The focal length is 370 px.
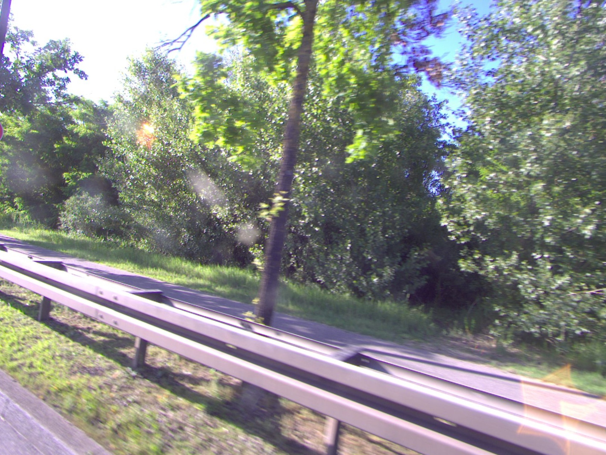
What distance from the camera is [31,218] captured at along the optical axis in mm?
26459

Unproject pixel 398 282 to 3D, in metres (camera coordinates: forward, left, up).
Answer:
(8.32, -2.11, -1.17)

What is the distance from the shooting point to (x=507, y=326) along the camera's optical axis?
22.1 feet

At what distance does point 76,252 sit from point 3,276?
10.0 metres

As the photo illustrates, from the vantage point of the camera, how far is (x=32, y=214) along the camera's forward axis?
2698 centimetres

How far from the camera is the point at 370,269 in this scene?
8.74 meters

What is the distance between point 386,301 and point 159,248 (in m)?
10.0

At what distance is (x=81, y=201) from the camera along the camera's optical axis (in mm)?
21321

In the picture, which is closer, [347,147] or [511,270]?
[347,147]

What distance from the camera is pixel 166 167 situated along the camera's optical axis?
544 inches

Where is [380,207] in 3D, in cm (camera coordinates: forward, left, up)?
(877, -180, 45)

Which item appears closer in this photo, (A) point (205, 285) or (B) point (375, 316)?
(B) point (375, 316)

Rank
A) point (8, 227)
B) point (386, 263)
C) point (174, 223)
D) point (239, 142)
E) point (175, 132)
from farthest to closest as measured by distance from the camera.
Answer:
point (8, 227)
point (174, 223)
point (175, 132)
point (386, 263)
point (239, 142)

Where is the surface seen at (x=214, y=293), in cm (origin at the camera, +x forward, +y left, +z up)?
(817, 196, -140)

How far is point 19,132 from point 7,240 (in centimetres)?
1275

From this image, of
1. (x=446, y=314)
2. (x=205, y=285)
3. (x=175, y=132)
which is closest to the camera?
(x=205, y=285)

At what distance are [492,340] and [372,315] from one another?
2289 millimetres

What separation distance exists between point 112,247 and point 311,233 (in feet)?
31.3

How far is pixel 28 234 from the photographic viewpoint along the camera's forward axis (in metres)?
19.5

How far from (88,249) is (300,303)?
10051 mm

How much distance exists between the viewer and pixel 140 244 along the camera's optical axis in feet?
57.4

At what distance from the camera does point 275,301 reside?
772 centimetres

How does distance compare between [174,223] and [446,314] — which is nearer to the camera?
[446,314]
